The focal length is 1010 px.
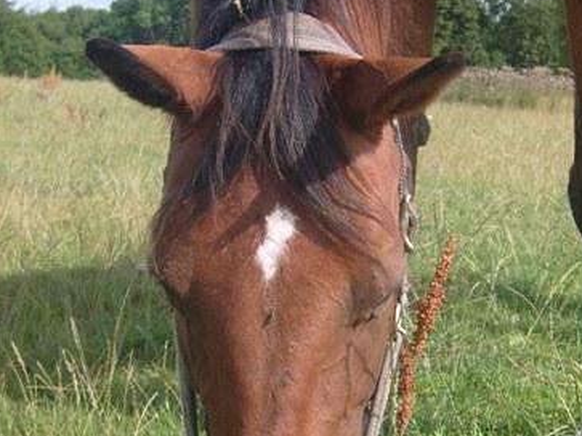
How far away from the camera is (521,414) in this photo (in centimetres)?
321

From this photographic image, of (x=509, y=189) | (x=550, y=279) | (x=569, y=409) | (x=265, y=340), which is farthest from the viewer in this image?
(x=509, y=189)

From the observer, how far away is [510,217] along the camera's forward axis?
6707 mm

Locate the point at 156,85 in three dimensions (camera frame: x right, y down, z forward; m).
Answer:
(-0.24, -0.24, 1.87)

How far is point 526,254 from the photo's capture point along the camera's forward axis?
5.55m

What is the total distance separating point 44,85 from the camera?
17.2 meters

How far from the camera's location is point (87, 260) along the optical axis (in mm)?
5347

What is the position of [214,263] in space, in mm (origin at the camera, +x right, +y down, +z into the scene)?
(-132, 80, 1763)

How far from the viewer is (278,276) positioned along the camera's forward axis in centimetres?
173

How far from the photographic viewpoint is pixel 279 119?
1.80m

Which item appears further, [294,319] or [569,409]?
[569,409]

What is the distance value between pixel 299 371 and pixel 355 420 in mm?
231

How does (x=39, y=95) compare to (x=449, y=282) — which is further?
(x=39, y=95)

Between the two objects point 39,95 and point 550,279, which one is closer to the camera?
point 550,279

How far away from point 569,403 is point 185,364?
1.76m

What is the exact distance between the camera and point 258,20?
1.97 metres

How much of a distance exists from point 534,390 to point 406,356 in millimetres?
1356

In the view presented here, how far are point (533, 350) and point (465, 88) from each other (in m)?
15.1

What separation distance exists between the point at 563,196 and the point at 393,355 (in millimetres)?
5785

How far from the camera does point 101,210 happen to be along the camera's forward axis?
6.70 metres

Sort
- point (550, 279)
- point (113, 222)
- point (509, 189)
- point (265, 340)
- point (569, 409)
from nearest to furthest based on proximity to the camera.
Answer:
point (265, 340), point (569, 409), point (550, 279), point (113, 222), point (509, 189)

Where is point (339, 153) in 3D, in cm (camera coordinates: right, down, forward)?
(9, -12, 184)

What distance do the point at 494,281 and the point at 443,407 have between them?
1768 millimetres
